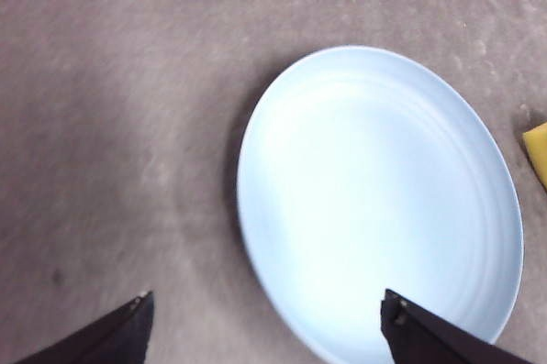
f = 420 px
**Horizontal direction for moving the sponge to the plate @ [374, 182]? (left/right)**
left

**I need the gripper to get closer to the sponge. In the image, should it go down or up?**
up

